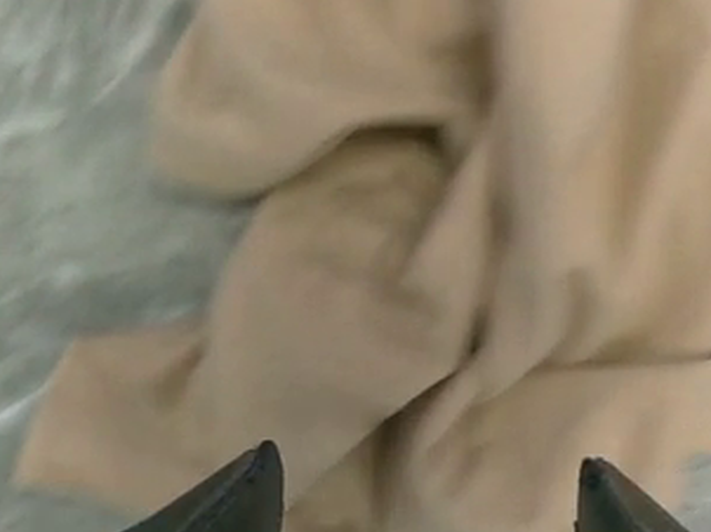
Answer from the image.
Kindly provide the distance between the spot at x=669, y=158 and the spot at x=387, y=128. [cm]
8 cm

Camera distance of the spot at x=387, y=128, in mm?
285 mm

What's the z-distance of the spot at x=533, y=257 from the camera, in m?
0.25 m

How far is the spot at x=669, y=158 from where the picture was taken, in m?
0.26 m

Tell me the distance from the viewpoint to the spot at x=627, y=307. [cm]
27 cm

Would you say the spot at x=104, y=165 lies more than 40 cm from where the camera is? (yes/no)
no

